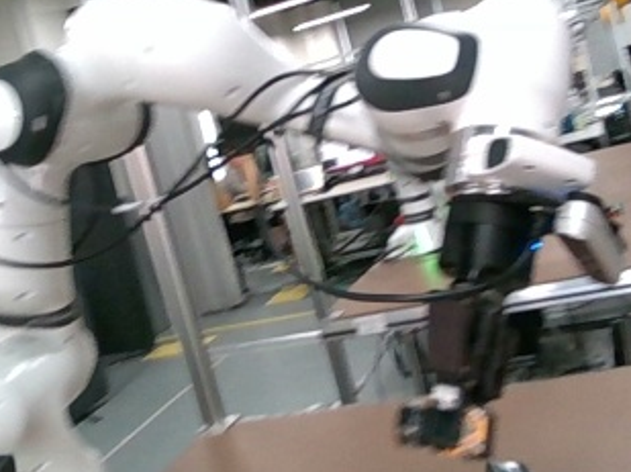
What's the distance from my viewpoint to the point at (556, 213)?
0.648 m
What's the distance from my viewpoint to the point at (127, 54)?
0.713 m
What's the distance from my viewpoint to the point at (41, 131)?
0.691 m
What's the distance from my viewpoint to the point at (552, 88)?
0.651 m
What's the distance from my viewpoint to the point at (529, 238)?
0.658 m
